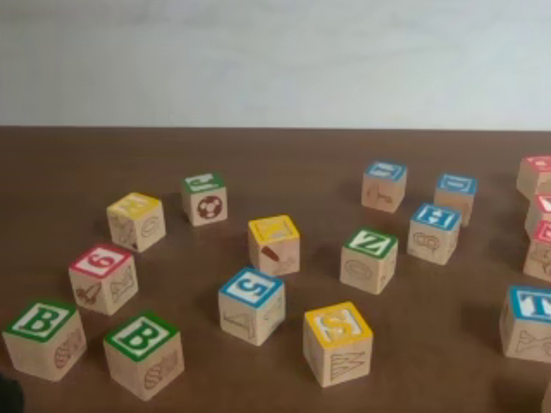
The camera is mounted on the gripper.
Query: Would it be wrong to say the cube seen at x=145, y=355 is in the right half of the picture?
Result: yes
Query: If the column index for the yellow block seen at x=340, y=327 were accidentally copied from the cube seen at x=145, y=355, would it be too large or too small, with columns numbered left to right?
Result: too small
